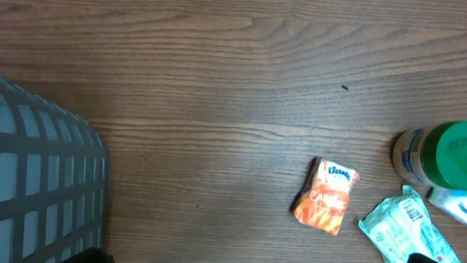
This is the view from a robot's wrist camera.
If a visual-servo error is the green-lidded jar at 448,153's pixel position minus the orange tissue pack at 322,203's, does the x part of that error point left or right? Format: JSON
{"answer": "right"}
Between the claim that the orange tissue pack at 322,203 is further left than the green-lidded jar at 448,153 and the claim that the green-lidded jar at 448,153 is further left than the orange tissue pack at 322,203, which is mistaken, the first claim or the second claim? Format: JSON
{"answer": "the second claim"}
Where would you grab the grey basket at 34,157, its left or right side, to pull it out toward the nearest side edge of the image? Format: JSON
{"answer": "left"}
